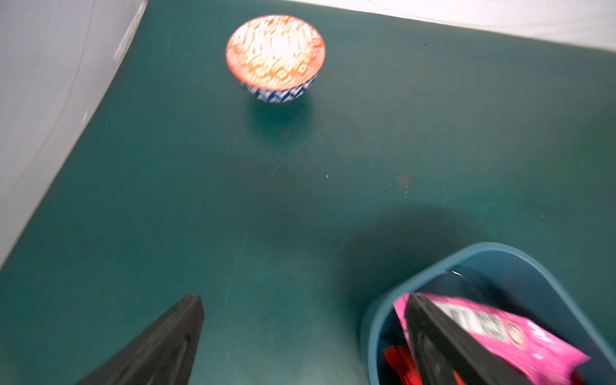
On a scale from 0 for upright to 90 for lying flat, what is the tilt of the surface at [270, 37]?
30°
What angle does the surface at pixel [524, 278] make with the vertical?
5°
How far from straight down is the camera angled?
22°
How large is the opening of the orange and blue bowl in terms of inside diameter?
10.9 cm
